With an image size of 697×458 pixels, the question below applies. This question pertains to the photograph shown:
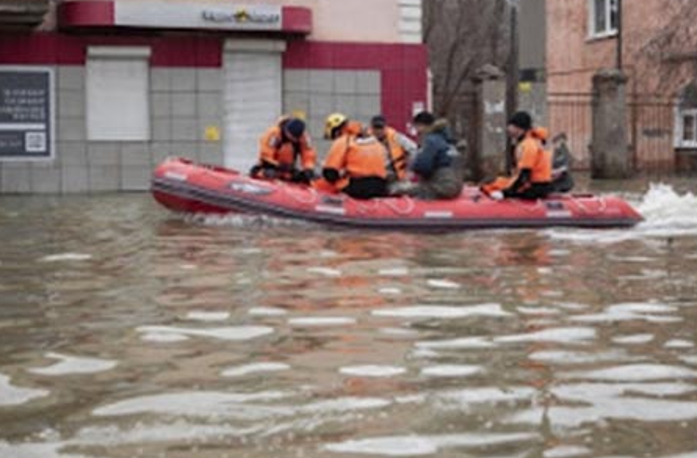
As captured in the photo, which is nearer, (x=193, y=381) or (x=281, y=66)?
(x=193, y=381)

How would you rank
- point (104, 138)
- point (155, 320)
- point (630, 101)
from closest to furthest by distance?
point (155, 320), point (104, 138), point (630, 101)

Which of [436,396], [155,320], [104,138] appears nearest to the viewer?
[436,396]

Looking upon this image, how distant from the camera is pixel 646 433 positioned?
17.2 ft

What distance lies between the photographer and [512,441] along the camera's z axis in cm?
509

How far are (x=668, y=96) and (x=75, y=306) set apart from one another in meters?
25.8

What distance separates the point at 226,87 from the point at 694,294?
17708 millimetres

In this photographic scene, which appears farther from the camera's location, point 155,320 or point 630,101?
point 630,101

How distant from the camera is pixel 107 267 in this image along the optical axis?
11.4 m

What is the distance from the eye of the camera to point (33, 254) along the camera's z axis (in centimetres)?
1244

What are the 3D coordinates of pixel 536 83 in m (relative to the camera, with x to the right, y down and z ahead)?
(2.52, -1.94, 18.59)

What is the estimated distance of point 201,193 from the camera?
644 inches

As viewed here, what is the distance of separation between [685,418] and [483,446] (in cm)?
98

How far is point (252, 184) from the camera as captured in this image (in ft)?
52.7

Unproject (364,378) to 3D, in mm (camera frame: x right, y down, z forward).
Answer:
(70, 677, 6303)

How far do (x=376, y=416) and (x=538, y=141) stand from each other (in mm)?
10993

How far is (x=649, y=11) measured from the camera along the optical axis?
3587 centimetres

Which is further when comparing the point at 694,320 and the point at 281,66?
the point at 281,66

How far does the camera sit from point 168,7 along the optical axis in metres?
25.2

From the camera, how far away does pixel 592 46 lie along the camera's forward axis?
126 ft

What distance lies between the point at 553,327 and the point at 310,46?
19.7 m

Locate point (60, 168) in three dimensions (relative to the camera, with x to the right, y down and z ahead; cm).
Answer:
(-526, -110, 2514)

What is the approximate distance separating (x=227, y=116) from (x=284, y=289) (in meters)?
16.9
